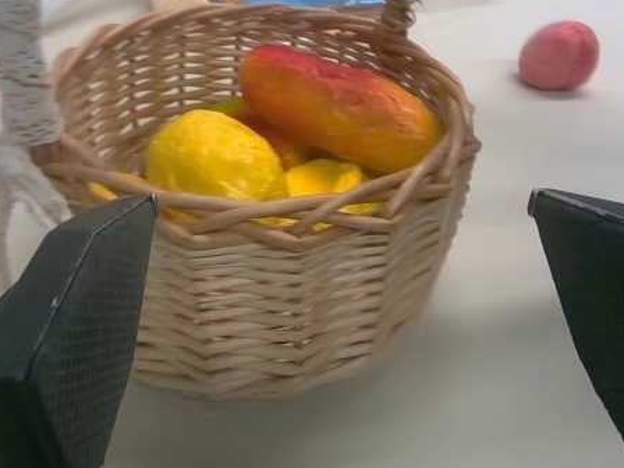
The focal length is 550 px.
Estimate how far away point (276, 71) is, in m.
0.29
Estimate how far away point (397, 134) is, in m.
0.27
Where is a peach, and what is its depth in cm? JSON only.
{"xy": [560, 56], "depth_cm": 46.5}
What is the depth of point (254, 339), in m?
0.21
